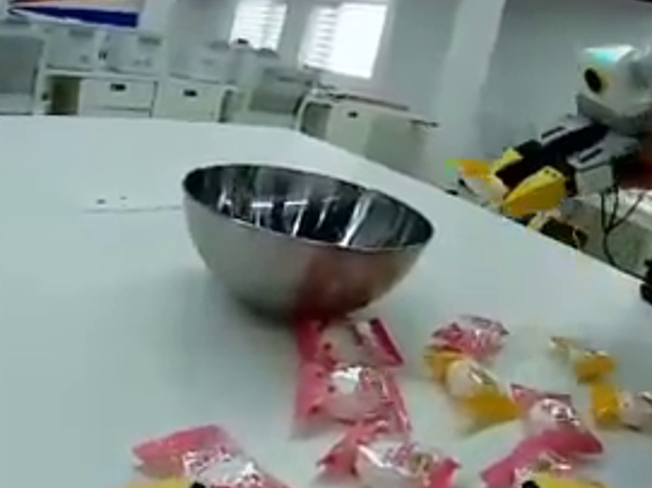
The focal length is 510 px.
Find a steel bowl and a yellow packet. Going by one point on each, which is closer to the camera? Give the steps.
Steel bowl: pixel (297, 241), depth ≈ 30.7 cm
Yellow packet: pixel (463, 378), depth ≈ 33.9 cm
Depths: 30.7 < 33.9
Closer: steel bowl
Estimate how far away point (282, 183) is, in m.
0.46
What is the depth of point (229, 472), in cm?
20.6
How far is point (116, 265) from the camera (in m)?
0.40
